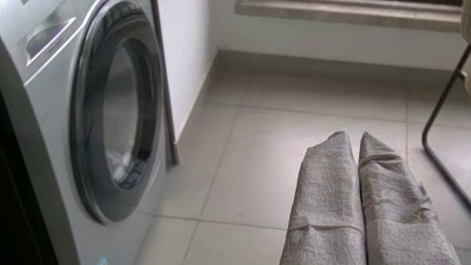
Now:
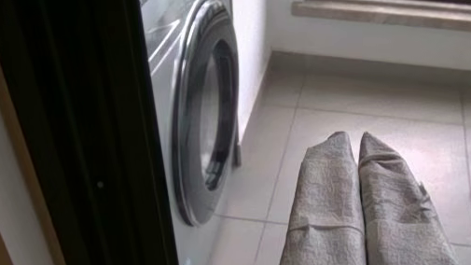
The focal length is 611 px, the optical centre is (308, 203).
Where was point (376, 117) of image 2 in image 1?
[320, 115]
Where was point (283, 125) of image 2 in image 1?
[224, 124]
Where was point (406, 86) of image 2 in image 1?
[351, 84]
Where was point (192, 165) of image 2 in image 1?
[97, 162]
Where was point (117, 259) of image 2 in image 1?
out of view
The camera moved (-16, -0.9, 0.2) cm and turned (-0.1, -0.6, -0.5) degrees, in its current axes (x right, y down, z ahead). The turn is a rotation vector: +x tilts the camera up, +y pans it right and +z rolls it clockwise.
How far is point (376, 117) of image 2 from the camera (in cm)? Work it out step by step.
In image 1: (320, 115)
Lens distortion: small
Corrected for the turn = (320, 115) rotated by (0.1, 0.6, 0.5) degrees = (327, 114)
Shift in x = 327 − 376 = -49 px
Pixels from centre = 327 − 308 = 19 px
Depth = (focal length × move right − pixels from centre × move ahead) ÷ shift = (611 × (-16) − 19 × 0.2) ÷ (-49) = (-9776 − 3.8) ÷ (-49) = -9779.8 ÷ (-49) = 199.6 cm
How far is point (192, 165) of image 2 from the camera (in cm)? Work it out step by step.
In image 1: (97, 162)
Lens distortion: small
Corrected for the turn = (97, 162) rotated by (0.1, 0.6, 0.5) degrees = (104, 159)
Shift in x = 104 − 192 = -88 px
Pixels from centre = 104 − 308 = -204 px
Depth = (focal length × move right − pixels from centre × move ahead) ÷ shift = (611 × (-16) − (-204) × 0.2) ÷ (-88) = (-9776 − (-40.8)) ÷ (-88) = -9735.2 ÷ (-88) = 110.6 cm
